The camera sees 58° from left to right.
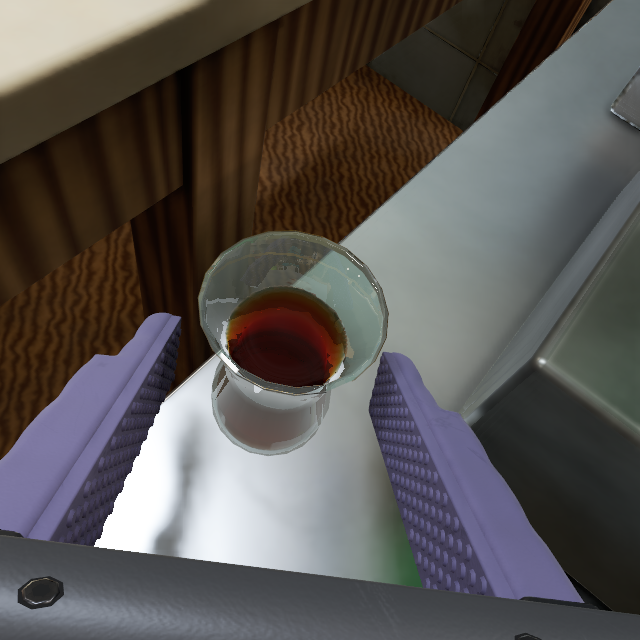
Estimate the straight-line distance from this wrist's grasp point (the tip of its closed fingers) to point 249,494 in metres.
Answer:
0.059

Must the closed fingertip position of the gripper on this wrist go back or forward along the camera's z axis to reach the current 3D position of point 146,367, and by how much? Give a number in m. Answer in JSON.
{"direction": "back", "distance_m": 0.053}

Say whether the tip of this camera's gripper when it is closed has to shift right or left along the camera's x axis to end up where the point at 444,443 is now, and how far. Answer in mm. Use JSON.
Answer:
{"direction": "right", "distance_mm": 46}

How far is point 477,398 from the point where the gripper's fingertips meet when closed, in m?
0.082

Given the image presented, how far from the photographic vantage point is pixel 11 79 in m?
0.211

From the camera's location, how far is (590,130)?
393mm

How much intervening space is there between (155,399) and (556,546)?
16.5cm

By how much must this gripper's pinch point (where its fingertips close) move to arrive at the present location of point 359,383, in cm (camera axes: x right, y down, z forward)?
(3.3, 1.3, 5.6)

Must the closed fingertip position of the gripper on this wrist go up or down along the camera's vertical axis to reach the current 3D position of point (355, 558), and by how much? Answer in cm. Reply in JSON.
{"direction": "down", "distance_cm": 7.6}

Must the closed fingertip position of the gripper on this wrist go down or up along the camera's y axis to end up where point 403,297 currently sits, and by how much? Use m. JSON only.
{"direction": "up", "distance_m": 0.027}

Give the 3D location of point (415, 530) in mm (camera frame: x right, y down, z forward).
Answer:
(23, 51, 140)

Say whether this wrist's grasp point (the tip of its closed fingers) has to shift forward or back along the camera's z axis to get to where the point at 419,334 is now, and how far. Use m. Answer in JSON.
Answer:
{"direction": "forward", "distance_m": 0.075}

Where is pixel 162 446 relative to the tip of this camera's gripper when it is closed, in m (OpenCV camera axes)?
(-0.048, 0.035, 0.025)

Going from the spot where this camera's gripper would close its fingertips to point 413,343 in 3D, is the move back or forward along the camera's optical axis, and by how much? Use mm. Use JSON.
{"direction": "forward", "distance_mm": 72}

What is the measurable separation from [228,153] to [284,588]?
34.3cm

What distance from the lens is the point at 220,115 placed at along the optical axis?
344mm

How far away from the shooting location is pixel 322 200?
3.590ft

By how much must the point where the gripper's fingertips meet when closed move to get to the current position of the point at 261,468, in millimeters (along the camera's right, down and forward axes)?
(-9, 44, 28)

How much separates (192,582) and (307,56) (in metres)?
0.393

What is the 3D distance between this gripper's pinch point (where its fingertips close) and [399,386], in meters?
0.049
